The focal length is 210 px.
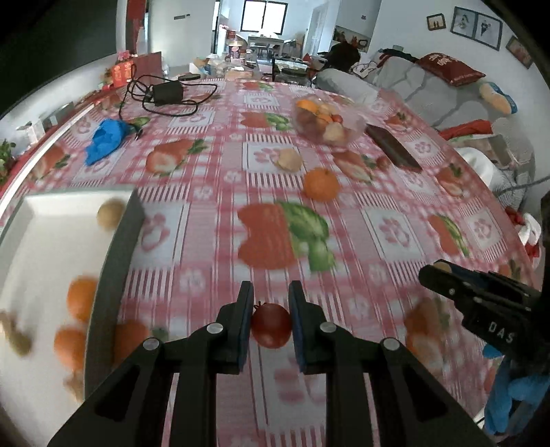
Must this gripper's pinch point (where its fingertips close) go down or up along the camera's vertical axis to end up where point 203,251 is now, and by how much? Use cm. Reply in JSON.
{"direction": "up", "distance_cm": 2.1}

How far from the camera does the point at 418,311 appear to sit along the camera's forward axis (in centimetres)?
15.2

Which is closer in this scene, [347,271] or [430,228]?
[347,271]

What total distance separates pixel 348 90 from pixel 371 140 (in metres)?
1.666

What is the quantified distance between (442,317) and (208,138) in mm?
361

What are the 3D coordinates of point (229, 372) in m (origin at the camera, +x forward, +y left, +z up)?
(0.062, 0.014, -0.048)

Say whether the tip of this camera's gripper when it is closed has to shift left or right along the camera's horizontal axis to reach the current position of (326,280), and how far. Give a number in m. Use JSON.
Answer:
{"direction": "right", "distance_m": 0.046}

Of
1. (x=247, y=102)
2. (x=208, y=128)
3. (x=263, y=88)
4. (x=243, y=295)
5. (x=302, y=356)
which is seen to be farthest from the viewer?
(x=263, y=88)

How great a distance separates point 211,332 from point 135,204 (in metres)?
0.137

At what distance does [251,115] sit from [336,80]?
2.041 m

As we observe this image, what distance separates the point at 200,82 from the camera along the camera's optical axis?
455mm

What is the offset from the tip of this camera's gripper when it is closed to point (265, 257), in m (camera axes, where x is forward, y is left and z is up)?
(0.038, 0.003, 0.017)

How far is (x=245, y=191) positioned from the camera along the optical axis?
211mm

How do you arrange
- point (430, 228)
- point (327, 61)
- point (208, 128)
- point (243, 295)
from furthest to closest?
point (327, 61), point (208, 128), point (430, 228), point (243, 295)

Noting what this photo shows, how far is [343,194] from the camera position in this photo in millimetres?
232

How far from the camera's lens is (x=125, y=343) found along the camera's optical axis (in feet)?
0.355

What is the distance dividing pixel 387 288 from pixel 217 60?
3.557 feet

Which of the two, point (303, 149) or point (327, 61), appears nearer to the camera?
point (303, 149)

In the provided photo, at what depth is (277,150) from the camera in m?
0.268

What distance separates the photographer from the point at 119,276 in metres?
0.125

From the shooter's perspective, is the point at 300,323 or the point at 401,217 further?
the point at 401,217

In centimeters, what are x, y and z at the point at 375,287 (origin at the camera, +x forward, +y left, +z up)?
(16.3, -9.2, -4.6)

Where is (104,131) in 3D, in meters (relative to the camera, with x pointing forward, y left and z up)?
(0.244, 0.279, 0.174)

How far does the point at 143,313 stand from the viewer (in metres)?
0.125

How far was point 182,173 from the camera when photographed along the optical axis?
0.216 metres

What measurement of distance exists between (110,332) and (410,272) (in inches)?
10.40

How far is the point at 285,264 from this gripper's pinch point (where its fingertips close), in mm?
40
